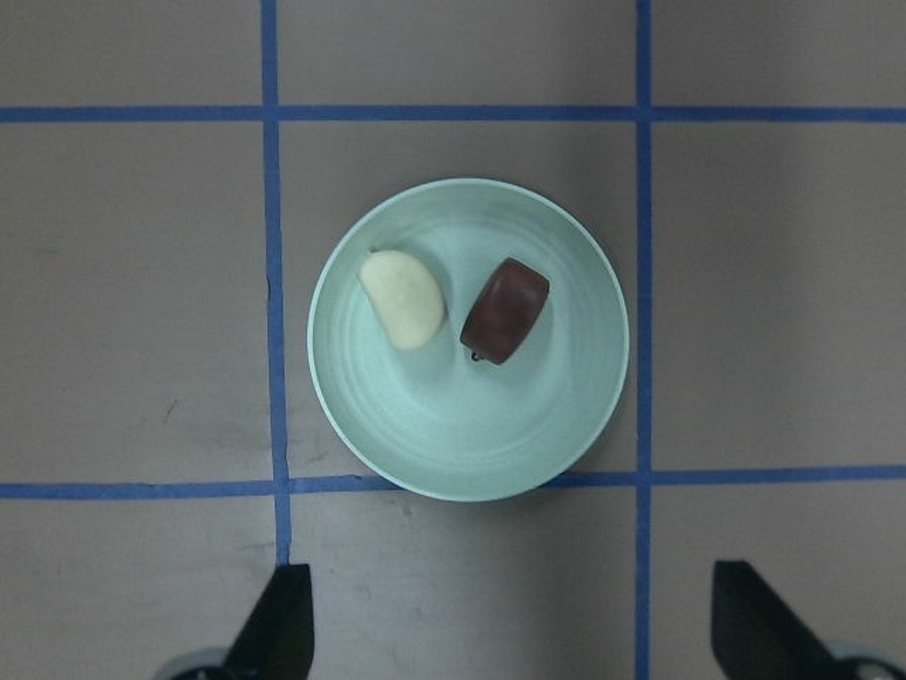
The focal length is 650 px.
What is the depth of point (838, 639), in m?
0.456
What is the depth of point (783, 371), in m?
0.444
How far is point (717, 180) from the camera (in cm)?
43.5
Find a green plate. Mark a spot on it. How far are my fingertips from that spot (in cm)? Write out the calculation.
Where the fingertips would meet: pixel (507, 577), depth ≈ 16.0 cm
Green plate: pixel (455, 428), depth ≈ 43.4 cm
Ahead = object depth − fingertip depth = 43.4 − 16.0 = 27.4 cm
Right of the fingertips ≈ -1.5 cm
Down from the fingertips ≈ 0.1 cm
Straight-line distance = √(ahead² + right² + down²) = √(27.4² + (-1.5)² + 0.1²) = 27.4 cm
